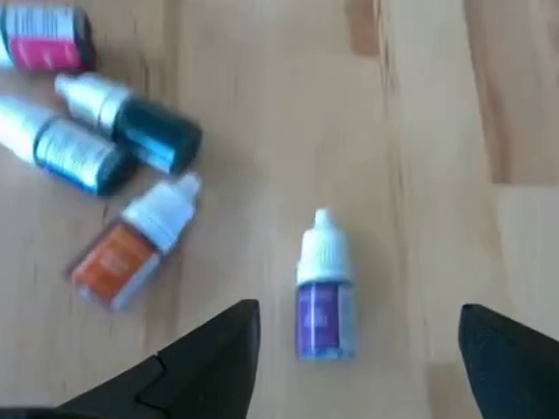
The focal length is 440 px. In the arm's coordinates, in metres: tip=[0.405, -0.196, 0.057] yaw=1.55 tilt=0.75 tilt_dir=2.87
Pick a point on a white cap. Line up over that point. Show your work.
White cap: pixel (324, 255)
Going straight down, the gripper lands at: (342, 343)
Offset right in the picture: about -0.007 m
Offset up in the picture: about 0.027 m
Picture right, in the arm's axes = (cos(yaw), sin(yaw)) = (cos(1.55), sin(1.55)) = (0.021, 1.000)
Picture up, in the arm's axes = (-sin(yaw), cos(yaw)) = (-1.000, 0.021)
Move = offset right * picture right + offset up * picture up = -0.007 * (0.021, 1.000) + 0.027 * (-1.000, 0.021) = (-0.027, -0.006) m
Goal = tip + move = (0.405, -0.196) + (-0.027, -0.006) = (0.378, -0.202) m
Length of the move = sqrt((-0.027)^2 + (-0.006)^2) = 0.028 m
Already lined up (within 0.02 m)? 0.028 >= 0.02, so no
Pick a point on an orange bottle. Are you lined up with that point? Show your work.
Orange bottle: pixel (129, 248)
Going straight down, the gripper lands at: (342, 343)
Offset right in the picture: about -0.065 m
Offset up in the picture: about 0.025 m
Picture right, in the arm's axes = (cos(yaw), sin(yaw)) = (cos(1.55), sin(1.55)) = (0.021, 1.000)
Picture up, in the arm's axes = (-sin(yaw), cos(yaw)) = (-1.000, 0.021)
Move = offset right * picture right + offset up * picture up = -0.065 * (0.021, 1.000) + 0.025 * (-1.000, 0.021) = (-0.026, -0.064) m
Goal = tip + move = (0.405, -0.196) + (-0.026, -0.064) = (0.379, -0.260) m
Length of the move = sqrt((-0.026)^2 + (-0.064)^2) = 0.069 m
Lined up (within 0.02 m)? 0.069 >= 0.02, so no
